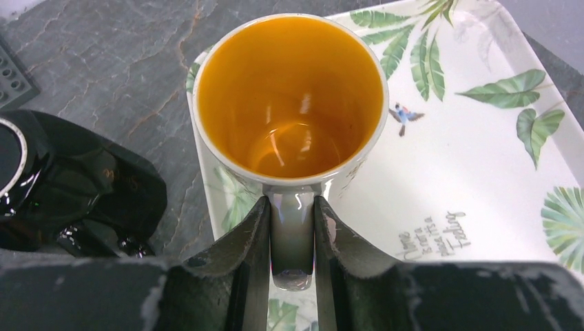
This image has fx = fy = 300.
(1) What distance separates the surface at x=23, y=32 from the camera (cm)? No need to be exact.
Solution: Around 29 centimetres
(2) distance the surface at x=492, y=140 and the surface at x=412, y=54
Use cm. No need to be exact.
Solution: Around 11 centimetres
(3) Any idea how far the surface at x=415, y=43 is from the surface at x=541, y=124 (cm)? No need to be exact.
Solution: Around 13 centimetres
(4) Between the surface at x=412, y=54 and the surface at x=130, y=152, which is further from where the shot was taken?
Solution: The surface at x=412, y=54
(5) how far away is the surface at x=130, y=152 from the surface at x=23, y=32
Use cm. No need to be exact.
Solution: Around 21 centimetres
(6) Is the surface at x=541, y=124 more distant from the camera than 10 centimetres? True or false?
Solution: True
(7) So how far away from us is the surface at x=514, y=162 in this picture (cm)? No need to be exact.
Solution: Around 25 centimetres
